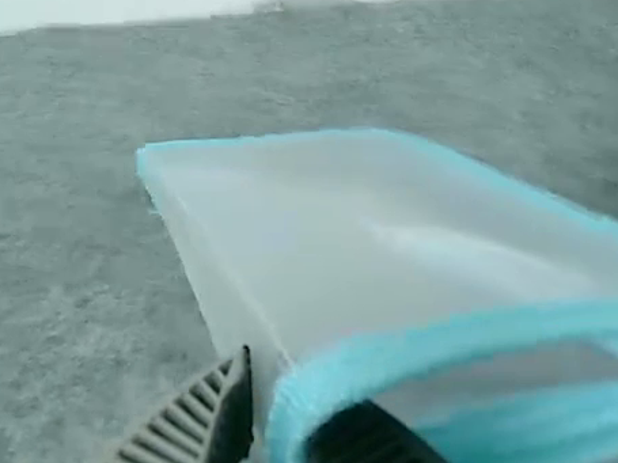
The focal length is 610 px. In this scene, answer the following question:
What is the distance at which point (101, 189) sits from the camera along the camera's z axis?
0.297 metres

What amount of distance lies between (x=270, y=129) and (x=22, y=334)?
159mm

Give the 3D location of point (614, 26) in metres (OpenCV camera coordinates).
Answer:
(0.196, -0.131, 0.399)

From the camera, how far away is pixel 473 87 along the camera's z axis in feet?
1.160

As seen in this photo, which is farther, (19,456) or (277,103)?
(277,103)

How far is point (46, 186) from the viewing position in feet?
0.979

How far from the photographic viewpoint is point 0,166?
12.17 inches

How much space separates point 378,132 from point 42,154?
6.71 inches

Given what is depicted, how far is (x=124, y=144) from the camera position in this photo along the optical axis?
12.61 inches

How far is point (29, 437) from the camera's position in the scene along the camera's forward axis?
20.8cm

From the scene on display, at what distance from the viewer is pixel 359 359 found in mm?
104

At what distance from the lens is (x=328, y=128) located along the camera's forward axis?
32.9 centimetres

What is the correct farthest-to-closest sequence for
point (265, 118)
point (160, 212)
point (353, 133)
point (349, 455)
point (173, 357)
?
point (265, 118), point (353, 133), point (160, 212), point (173, 357), point (349, 455)

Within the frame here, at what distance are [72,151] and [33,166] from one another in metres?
0.020

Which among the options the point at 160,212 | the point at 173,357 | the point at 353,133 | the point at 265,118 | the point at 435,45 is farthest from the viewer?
the point at 435,45

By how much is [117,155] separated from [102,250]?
6.5cm

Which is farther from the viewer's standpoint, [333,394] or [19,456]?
[19,456]

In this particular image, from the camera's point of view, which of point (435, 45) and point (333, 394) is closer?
point (333, 394)

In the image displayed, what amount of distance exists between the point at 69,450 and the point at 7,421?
27mm

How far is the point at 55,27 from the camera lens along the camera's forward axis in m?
0.405

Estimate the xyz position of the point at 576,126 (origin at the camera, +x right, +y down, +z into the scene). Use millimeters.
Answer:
(142, -55, 327)

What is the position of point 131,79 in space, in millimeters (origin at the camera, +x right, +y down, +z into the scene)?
(-103, -88, 362)
